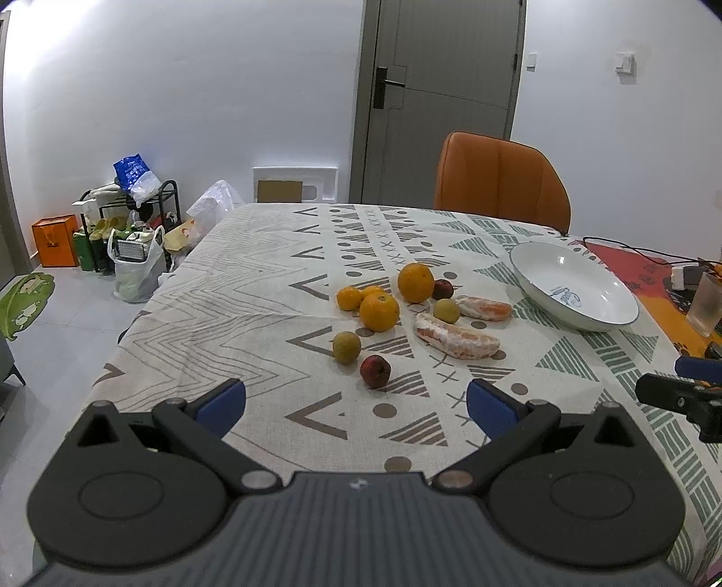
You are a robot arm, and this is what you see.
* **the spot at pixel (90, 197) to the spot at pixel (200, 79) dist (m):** 0.91
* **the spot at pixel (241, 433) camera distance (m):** 0.21
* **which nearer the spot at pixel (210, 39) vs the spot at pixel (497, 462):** spot at pixel (497, 462)
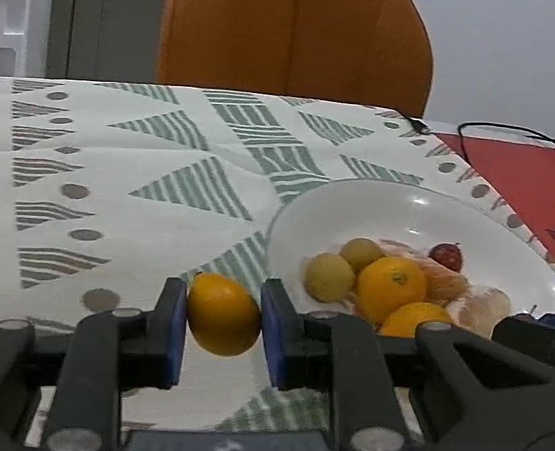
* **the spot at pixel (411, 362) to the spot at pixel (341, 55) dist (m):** 0.76
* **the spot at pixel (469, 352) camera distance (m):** 0.09
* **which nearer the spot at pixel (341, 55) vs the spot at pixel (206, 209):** spot at pixel (206, 209)
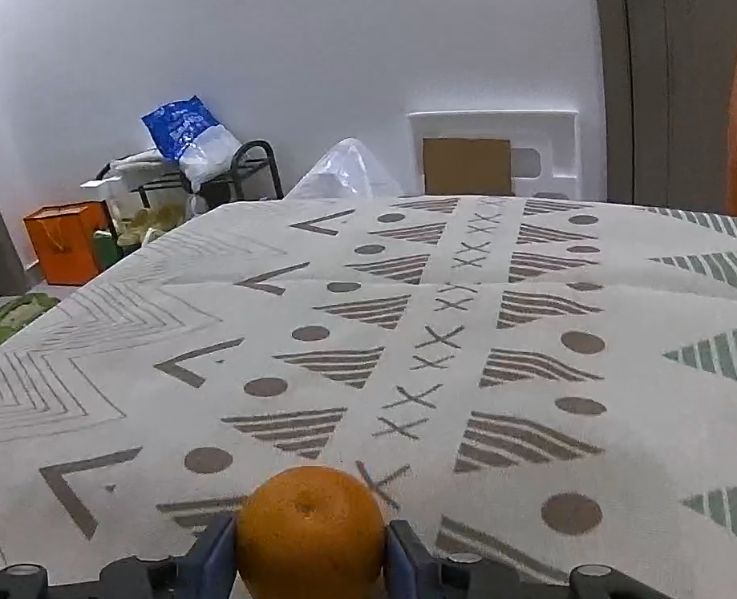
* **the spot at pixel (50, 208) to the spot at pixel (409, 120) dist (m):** 1.59
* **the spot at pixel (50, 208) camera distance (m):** 2.28
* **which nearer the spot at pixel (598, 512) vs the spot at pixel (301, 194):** spot at pixel (598, 512)
